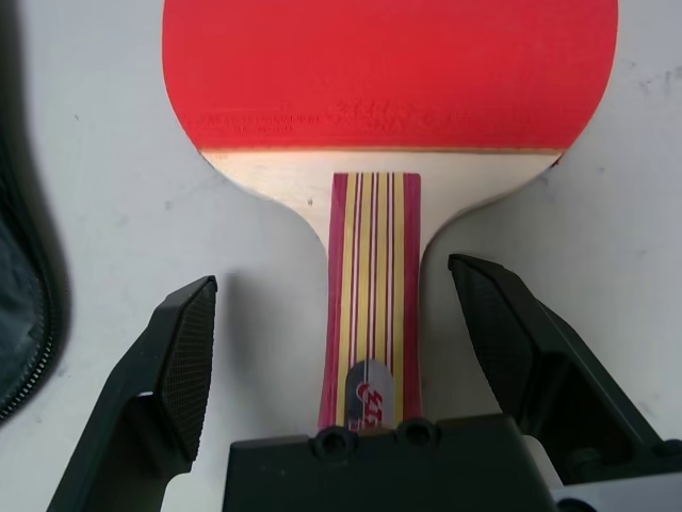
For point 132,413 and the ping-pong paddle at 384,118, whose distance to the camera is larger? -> the ping-pong paddle at 384,118
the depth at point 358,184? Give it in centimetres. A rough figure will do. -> about 15 cm
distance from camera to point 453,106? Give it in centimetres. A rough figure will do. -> about 15 cm
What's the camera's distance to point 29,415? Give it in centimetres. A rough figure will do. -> about 16 cm
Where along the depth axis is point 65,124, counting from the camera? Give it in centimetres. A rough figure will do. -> about 17 cm
